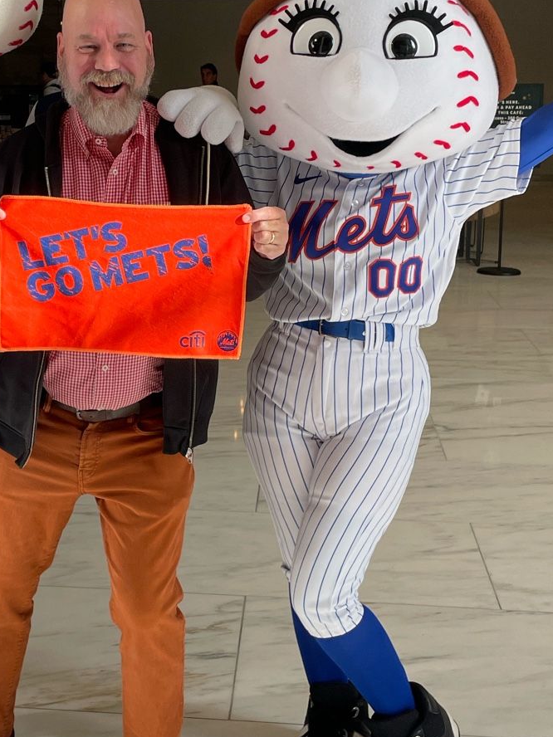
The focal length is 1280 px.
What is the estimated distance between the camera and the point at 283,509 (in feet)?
8.94

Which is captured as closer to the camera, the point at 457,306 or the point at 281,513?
the point at 281,513

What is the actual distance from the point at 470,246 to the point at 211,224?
30.9 ft

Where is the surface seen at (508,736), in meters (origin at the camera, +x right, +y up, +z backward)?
(0.54, -0.86, -3.16)

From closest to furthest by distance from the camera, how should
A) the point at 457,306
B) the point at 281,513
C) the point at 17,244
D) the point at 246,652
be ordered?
the point at 17,244, the point at 281,513, the point at 246,652, the point at 457,306

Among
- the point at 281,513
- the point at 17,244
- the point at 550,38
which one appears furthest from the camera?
the point at 550,38

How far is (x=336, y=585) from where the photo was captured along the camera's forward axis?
2.63 m

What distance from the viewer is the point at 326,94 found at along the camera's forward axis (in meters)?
2.43

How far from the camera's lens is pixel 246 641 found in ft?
11.8

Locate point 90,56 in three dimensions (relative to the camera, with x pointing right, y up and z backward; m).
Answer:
(-0.35, 0.59, -2.36)

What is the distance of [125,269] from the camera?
7.72 feet

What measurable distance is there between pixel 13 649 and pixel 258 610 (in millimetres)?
1174

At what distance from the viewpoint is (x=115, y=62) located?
2.35 meters

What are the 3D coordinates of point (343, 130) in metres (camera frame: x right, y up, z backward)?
(0.13, 0.46, -2.46)

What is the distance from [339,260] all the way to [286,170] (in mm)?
261

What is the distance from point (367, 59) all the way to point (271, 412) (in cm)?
75

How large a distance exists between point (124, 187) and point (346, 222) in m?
0.45

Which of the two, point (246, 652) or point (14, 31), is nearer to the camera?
point (14, 31)

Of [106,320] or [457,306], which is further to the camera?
[457,306]

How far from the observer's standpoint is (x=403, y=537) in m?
4.42

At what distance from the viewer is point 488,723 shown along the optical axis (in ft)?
10.5

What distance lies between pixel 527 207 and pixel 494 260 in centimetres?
633

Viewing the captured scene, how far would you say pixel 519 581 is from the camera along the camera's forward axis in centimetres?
408
